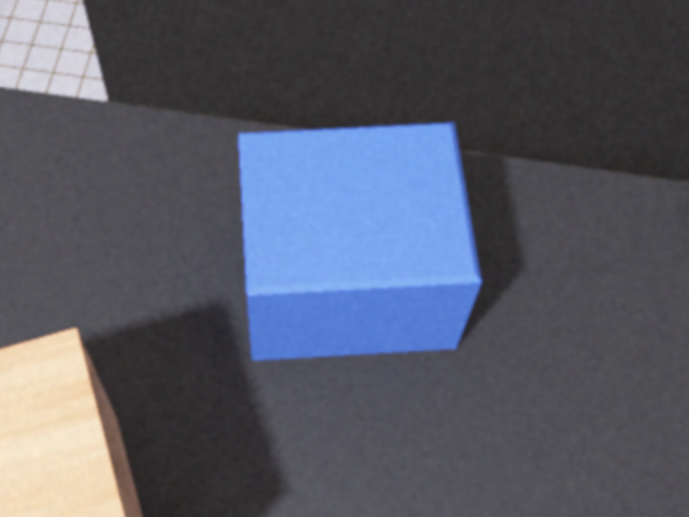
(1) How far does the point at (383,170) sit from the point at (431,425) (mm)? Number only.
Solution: 48
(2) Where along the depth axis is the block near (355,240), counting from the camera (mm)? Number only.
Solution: 166
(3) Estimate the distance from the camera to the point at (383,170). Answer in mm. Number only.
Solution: 173
